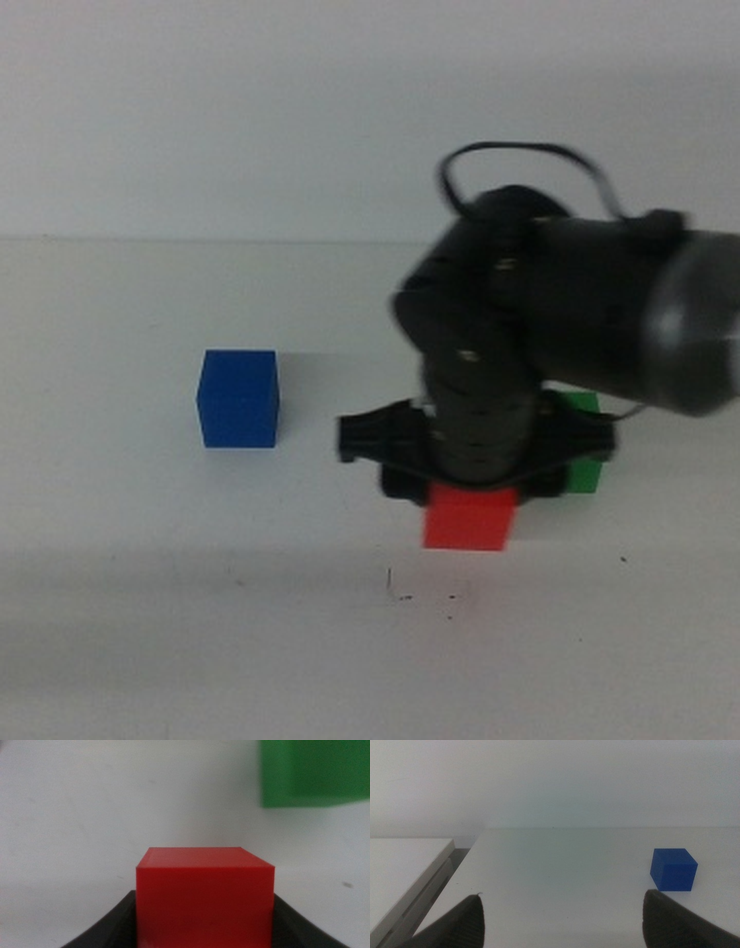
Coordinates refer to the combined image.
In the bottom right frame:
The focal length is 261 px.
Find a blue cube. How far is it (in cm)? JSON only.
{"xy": [673, 869], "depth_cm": 39.3}
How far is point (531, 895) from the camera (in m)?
0.416
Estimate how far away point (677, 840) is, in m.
0.571
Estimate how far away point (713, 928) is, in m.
0.083
